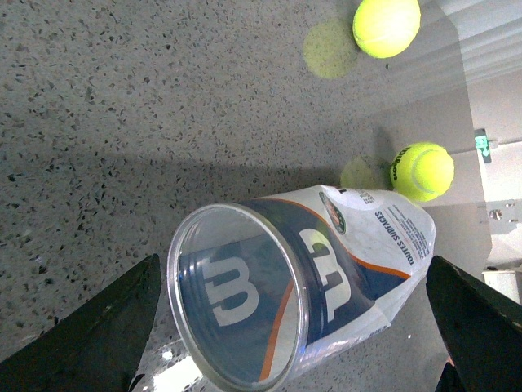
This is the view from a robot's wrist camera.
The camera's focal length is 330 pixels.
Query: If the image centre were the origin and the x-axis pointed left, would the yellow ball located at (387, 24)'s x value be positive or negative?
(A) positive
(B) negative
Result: (B) negative
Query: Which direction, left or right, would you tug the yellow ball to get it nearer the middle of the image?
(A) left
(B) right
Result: (A) left
